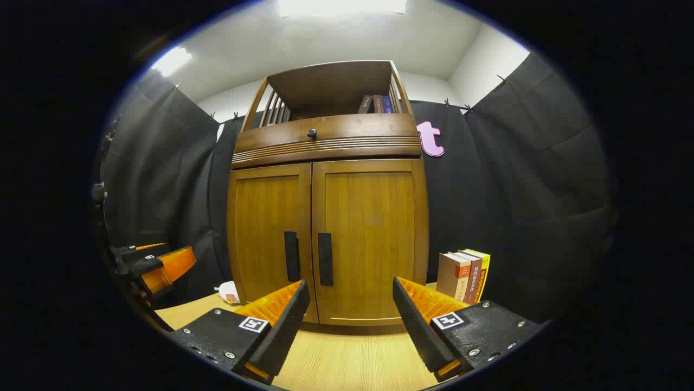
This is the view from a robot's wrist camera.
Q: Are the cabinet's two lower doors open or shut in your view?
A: Both of the lower doors are shut.
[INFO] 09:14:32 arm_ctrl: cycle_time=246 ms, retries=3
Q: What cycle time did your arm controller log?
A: 246 ms
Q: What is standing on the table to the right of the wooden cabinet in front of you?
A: a few books
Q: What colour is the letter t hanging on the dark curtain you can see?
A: pink
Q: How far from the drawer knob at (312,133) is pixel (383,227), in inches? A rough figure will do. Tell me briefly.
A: My estimate is 13 inches.
